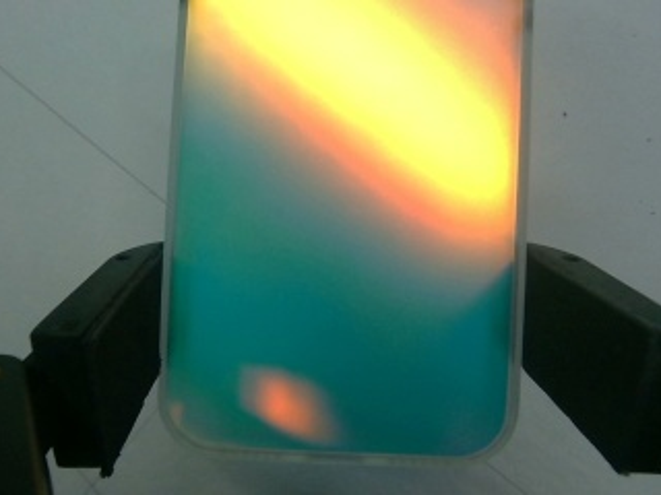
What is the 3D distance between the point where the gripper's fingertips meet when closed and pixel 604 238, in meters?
0.111

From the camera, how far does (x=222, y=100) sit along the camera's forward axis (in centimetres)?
8.1

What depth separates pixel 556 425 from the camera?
150 millimetres

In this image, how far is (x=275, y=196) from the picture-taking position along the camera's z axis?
3.21 inches

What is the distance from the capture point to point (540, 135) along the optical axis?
7.07 inches

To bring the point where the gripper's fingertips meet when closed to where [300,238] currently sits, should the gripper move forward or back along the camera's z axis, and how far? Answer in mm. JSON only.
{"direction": "back", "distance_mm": 31}

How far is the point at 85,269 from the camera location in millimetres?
171

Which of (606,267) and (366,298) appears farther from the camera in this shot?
(606,267)

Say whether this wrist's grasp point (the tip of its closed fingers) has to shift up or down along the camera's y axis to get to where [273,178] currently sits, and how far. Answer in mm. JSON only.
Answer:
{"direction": "up", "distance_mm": 19}

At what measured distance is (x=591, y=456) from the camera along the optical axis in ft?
0.483

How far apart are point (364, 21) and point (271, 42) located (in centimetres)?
1.7

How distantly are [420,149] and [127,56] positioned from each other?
6.91 inches

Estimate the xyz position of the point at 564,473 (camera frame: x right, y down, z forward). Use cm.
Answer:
(7.3, 7.1, 14.6)

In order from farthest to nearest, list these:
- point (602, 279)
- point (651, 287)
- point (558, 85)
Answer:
point (558, 85) > point (651, 287) > point (602, 279)

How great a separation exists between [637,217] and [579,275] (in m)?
0.113

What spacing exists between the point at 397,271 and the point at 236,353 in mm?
33

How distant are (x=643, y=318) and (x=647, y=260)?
0.117 meters

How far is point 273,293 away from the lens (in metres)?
0.081

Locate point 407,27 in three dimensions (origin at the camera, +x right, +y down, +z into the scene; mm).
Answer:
(14, -40, 82)

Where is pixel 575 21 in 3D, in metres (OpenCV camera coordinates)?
(0.101, -0.094, 0.194)

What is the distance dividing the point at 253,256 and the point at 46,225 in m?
0.142

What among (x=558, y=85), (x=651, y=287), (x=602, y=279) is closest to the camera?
(x=602, y=279)

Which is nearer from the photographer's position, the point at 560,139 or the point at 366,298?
the point at 366,298

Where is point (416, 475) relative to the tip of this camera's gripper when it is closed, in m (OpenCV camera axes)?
(0.027, 0.068, 0.035)

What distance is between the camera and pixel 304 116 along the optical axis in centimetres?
8.2

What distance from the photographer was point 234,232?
8.2cm
